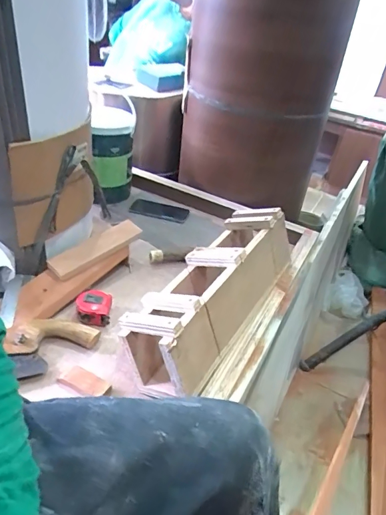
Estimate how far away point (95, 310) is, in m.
0.757
